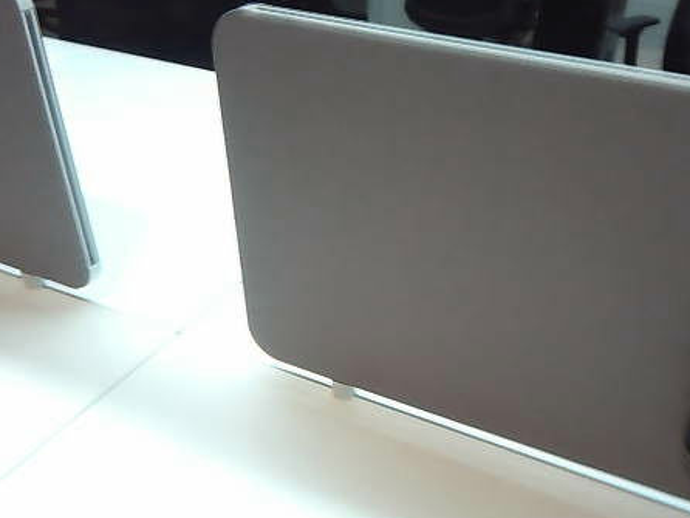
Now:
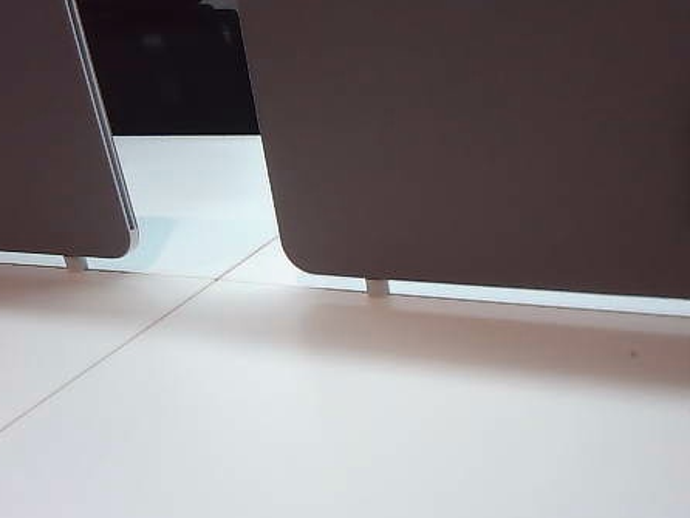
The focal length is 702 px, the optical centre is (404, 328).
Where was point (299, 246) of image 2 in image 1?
[264, 331]
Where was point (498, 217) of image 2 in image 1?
[477, 370]
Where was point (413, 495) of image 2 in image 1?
out of view
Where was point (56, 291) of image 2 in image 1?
[11, 317]
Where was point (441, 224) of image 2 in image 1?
[416, 359]
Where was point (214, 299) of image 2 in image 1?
[171, 363]
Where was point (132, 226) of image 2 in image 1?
[92, 260]
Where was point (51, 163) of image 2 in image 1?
[8, 182]
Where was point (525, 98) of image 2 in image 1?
[523, 274]
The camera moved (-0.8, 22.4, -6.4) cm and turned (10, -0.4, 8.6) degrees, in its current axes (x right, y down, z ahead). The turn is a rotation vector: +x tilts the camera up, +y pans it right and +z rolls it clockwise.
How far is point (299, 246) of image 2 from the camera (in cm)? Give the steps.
Match in image 1: (264, 331)
Lens distortion: small
Corrected for the turn = (264, 331) rotated by (-10, 0.4, -8.6) degrees = (278, 475)
Parallax in y = 475 − 246 = 229 px
Pixels from centre = 475 − 328 = 147 px
Depth = (focal length × move down − pixels from centre × move ahead) ÷ parallax = (702 × 22.4 − 147 × (-6.4)) ÷ 229 = (15724.8 − (-940.8)) ÷ 229 = 16665.6 ÷ 229 = 72.8 cm
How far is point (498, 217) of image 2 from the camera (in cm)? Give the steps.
Match in image 1: (477, 370)
Lens distortion: small
Corrected for the turn = (477, 370) rotated by (-10, 0.4, -8.6) degrees = (499, 483)
Parallax in y = 483 − 217 = 266 px
Pixels from centre = 483 − 328 = 155 px
Depth = (focal length × move down − pixels from centre × move ahead) ÷ parallax = (702 × 22.4 − 155 × (-6.4)) ÷ 266 = (15724.8 − (-992)) ÷ 266 = 16716.8 ÷ 266 = 62.8 cm
